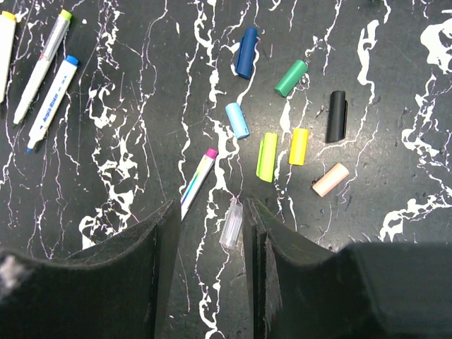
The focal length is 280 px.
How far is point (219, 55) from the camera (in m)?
0.252
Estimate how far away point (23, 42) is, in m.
0.295
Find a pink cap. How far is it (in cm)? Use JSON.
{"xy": [210, 153], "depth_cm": 24.8}
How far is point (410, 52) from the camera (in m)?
0.220
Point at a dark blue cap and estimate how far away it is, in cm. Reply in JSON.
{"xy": [244, 65], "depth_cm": 23.8}
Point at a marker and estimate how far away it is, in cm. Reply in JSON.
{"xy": [65, 74], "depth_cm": 27.6}
